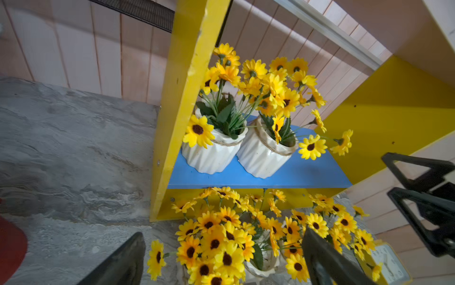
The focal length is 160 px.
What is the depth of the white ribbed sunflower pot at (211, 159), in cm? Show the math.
True span ≈ 9.4 cm
Edge pixels: (187, 163), (243, 139)
Span in the image = √((243 − 187)² + (163 − 139)²) = 61 px
Depth = focal length × true span / span in the image = 160 × 9.4 / 61 = 24.7 cm
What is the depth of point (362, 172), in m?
0.42
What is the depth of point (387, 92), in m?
0.38
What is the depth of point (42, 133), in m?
0.33
